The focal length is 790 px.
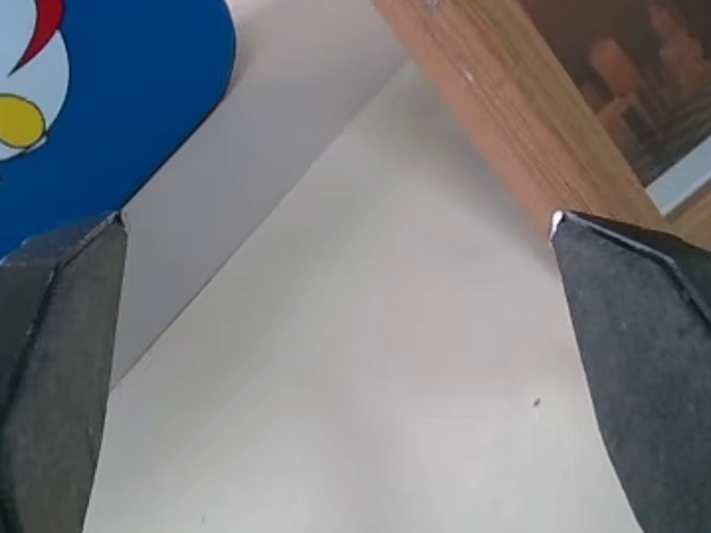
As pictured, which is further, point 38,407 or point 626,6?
point 626,6

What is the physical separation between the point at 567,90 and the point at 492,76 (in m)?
0.014

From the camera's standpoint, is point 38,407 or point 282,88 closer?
point 38,407

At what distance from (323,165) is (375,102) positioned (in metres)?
0.034

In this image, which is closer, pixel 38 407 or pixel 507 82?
pixel 38 407

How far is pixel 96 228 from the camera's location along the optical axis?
3.50 inches

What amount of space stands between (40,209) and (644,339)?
0.244 metres

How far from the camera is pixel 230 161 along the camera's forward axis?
0.988ft

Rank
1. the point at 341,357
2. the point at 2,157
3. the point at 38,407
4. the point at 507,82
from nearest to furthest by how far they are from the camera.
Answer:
the point at 38,407
the point at 507,82
the point at 341,357
the point at 2,157

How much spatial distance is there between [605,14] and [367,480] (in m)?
0.109

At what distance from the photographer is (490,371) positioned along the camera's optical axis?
0.561 ft

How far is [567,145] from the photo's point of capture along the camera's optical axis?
14.7cm

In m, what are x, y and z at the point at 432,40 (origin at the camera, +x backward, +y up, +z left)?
(-0.148, 0.043, -0.015)

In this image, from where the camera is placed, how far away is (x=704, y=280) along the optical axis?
79 millimetres

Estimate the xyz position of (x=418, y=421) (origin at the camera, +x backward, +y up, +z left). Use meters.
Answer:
(-0.170, -0.032, -0.013)

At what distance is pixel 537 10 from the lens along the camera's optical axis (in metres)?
0.163

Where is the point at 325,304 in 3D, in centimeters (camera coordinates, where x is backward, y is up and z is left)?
(-21.1, -1.0, 0.8)

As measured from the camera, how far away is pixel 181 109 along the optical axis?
1.020 feet

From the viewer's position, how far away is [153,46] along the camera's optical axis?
0.976 feet

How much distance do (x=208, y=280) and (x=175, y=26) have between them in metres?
0.117

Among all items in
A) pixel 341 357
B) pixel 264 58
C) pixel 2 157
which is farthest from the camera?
pixel 264 58

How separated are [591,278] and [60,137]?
23.2 cm

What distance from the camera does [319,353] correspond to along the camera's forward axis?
0.653 ft
